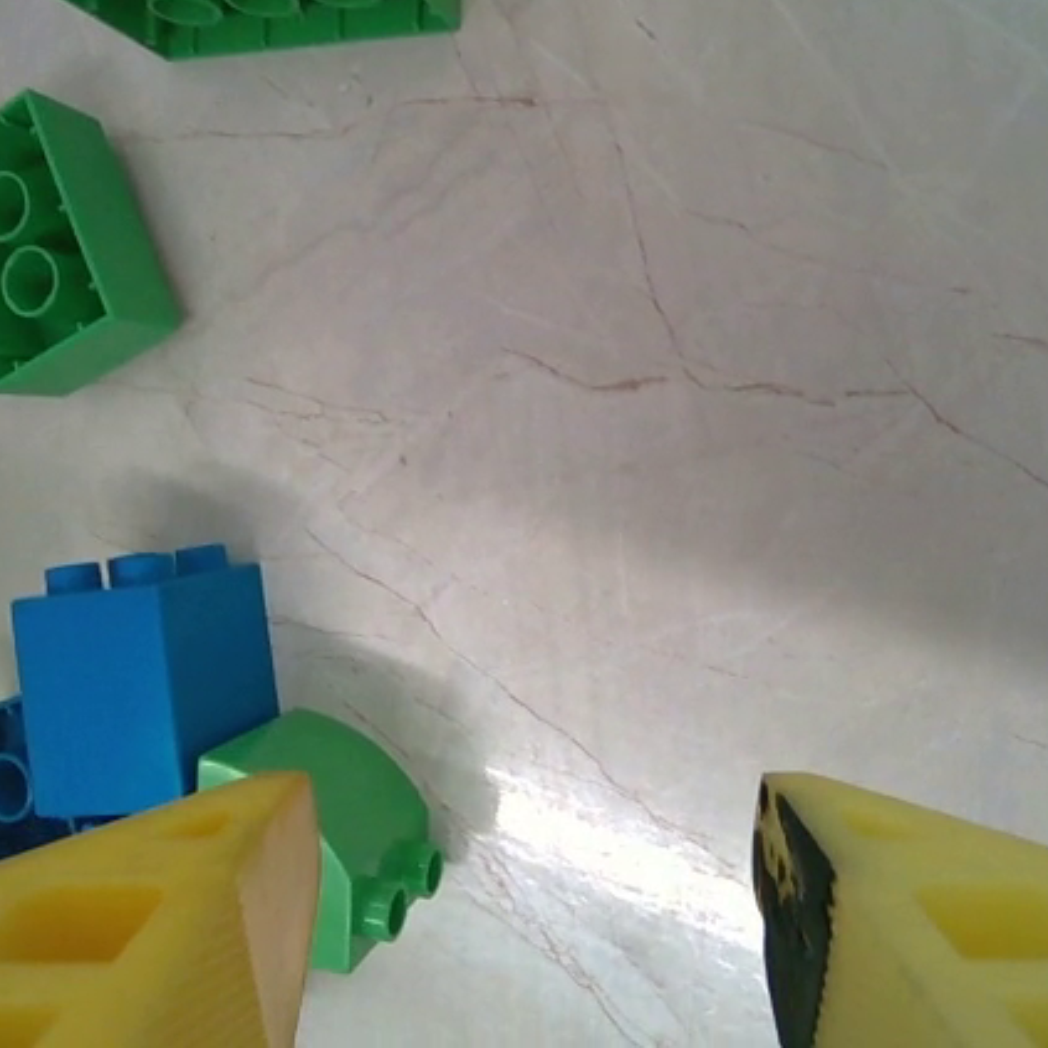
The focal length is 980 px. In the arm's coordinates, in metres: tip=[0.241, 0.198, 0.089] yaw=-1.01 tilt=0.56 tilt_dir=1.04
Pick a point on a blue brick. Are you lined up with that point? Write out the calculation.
Blue brick: at (147, 675)
Spot straight below the gripper: (657, 672)
Gap right in the picture ≈ -0.081 m
Gap up in the picture ≈ 0.001 m
Picture right, in the arm's axes = (cos(yaw), sin(yaw)) = (cos(-1.01), sin(-1.01)) = (0.532, -0.847)
Picture up, in the arm's axes = (-sin(yaw), cos(yaw)) = (0.847, 0.532)
Move = gap right × picture right + gap up × picture up = -0.081 × (0.532, -0.847) + 0.001 × (0.847, 0.532) = (-0.042, 0.069) m
New position = tip + move = (0.241, 0.198) + (-0.042, 0.069) = (0.199, 0.267) m
Length of the move = √((-0.042)² + 0.069²) = 0.081 m
Lined up (within 0.02 m)? 0.081 ≥ 0.02, so no
